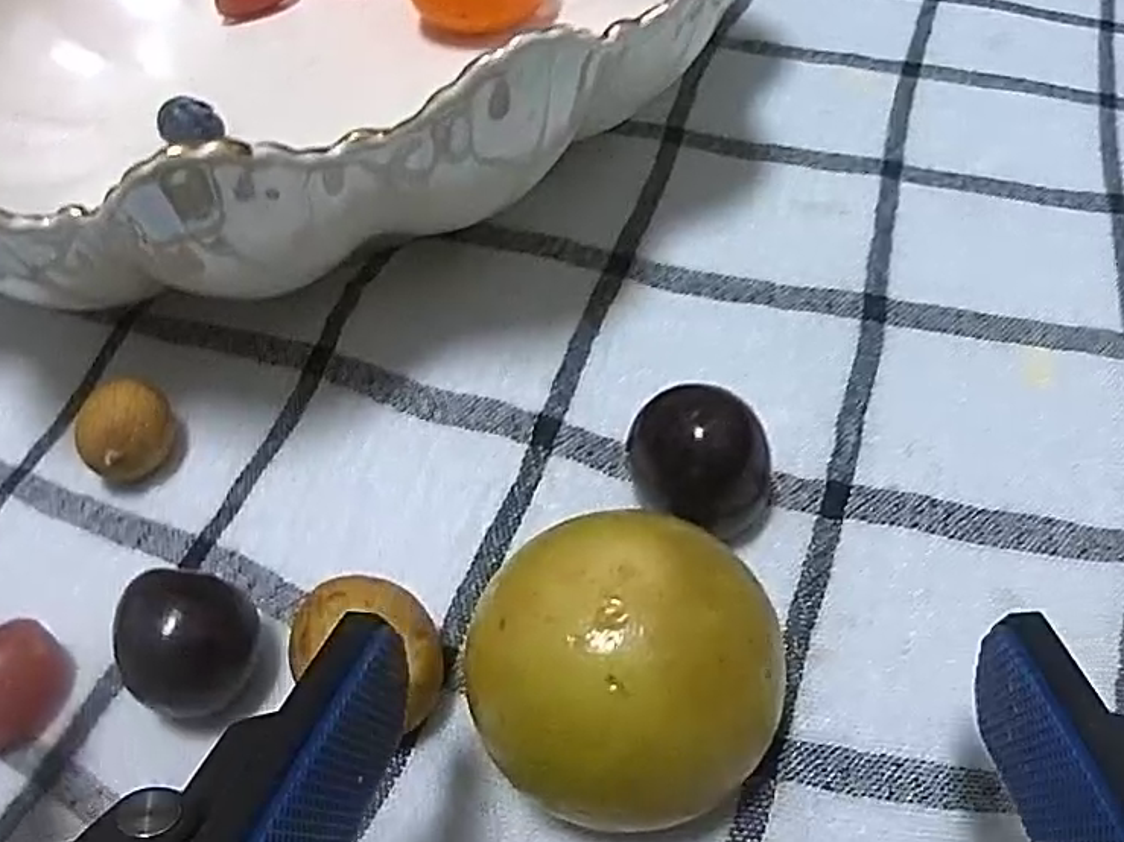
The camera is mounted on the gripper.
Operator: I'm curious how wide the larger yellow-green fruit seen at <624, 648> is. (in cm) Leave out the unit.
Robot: 4.4
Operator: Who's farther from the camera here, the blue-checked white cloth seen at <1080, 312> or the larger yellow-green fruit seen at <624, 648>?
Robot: blue-checked white cloth
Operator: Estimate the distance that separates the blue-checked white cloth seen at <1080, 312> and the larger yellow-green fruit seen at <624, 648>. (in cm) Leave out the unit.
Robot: 14.4
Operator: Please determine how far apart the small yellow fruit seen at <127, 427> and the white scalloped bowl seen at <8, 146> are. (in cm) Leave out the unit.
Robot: 14.7
